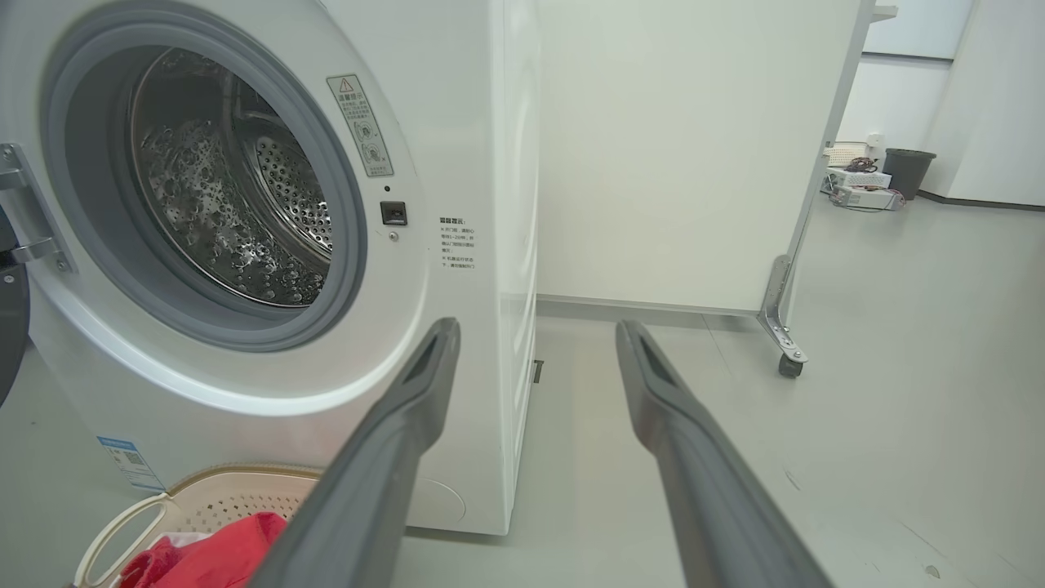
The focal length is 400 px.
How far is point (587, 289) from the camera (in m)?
0.96
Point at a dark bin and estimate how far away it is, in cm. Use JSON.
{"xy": [909, 162], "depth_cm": 209.9}
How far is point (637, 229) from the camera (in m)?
0.87
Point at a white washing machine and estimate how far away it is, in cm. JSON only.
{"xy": [270, 162], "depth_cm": 63.8}
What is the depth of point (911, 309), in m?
1.07
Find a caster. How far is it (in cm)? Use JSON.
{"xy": [789, 366], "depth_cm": 81.4}
